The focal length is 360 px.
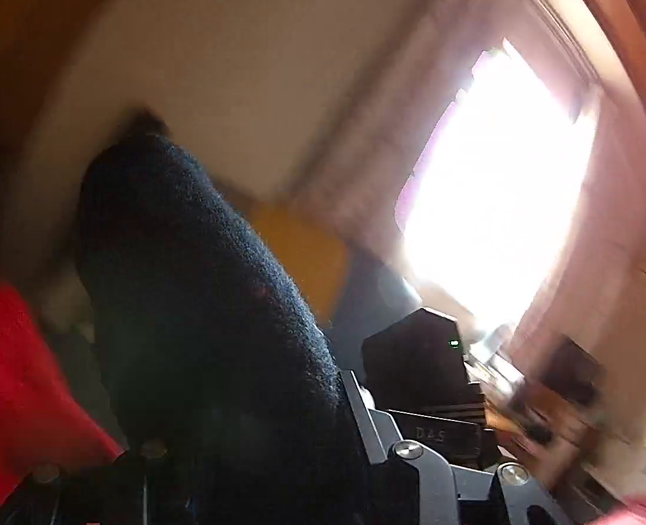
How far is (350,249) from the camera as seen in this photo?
1333 mm

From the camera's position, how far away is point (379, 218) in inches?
54.02

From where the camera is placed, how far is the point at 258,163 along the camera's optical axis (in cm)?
121.5

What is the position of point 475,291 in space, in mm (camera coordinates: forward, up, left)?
(1742, -139, -783)

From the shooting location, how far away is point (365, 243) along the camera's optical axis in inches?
54.40

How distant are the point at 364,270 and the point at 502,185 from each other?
88.2cm

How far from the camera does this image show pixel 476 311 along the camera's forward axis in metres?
1.785

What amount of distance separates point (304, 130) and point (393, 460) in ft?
4.188

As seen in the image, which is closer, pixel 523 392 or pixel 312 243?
pixel 312 243

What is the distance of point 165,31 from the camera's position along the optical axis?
3.140 ft

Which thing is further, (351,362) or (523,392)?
(523,392)

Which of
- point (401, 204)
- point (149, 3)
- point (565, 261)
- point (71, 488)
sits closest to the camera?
point (71, 488)

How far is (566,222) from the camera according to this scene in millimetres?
1889

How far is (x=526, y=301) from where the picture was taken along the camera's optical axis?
1830mm

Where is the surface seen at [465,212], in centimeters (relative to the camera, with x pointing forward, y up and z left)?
(157.5, 23.2, -65.8)

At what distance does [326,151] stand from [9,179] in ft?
3.745

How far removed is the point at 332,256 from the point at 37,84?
1.185 meters

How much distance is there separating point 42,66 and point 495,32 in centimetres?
178.9

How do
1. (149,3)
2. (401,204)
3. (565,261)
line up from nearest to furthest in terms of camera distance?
(149,3) < (401,204) < (565,261)

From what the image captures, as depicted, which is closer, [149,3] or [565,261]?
[149,3]

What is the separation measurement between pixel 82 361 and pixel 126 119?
86.0 centimetres

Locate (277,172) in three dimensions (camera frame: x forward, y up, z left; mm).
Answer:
(1249, 319, 154)

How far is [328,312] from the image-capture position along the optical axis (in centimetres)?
126.4
